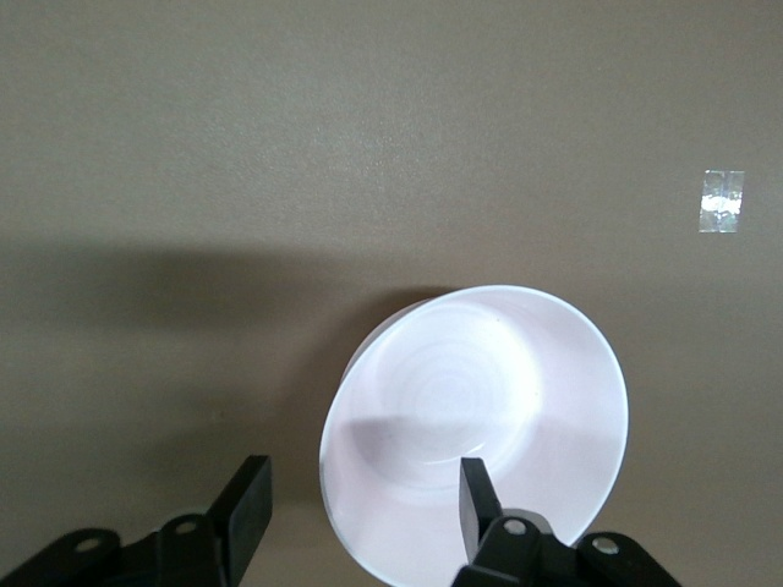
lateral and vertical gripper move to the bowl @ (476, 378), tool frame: 4.7 centimeters right and 2.1 centimeters up
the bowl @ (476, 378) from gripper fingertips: 7.5 centimeters
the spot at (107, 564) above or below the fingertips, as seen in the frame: below
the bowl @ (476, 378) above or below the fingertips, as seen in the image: above
